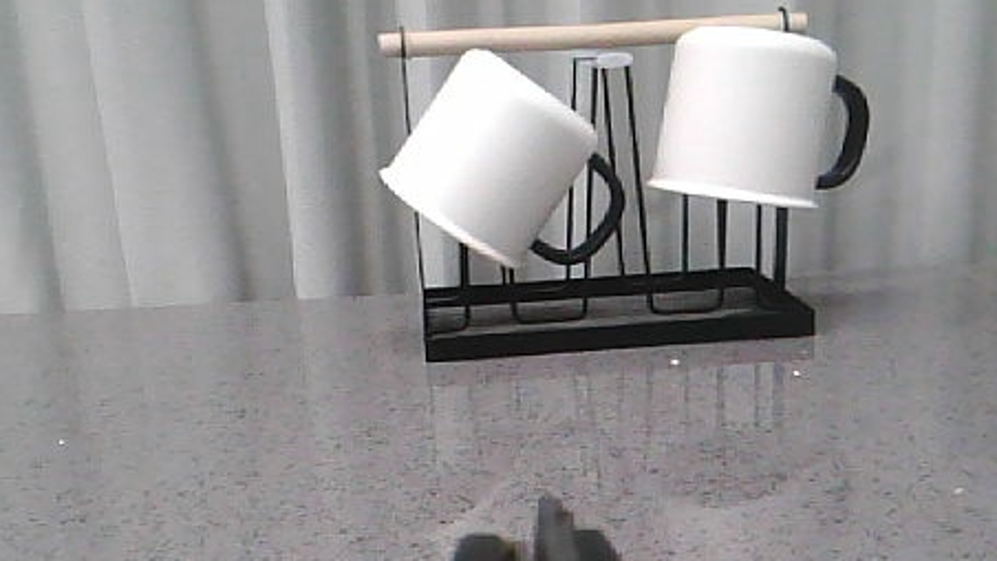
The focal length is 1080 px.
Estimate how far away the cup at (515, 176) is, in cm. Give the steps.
Physical span ~ 8.8 cm
Endpoints: (467, 245), (566, 104)
Span in the image = sqrt((566 - 467)**2 + (245 - 104)**2) = 172 px
Depth = focal length * physical span / span in the image = 1080 * 8.8 / 172 = 55.3 cm
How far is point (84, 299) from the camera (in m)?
0.786
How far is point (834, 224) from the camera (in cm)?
79.9
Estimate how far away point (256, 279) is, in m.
0.796
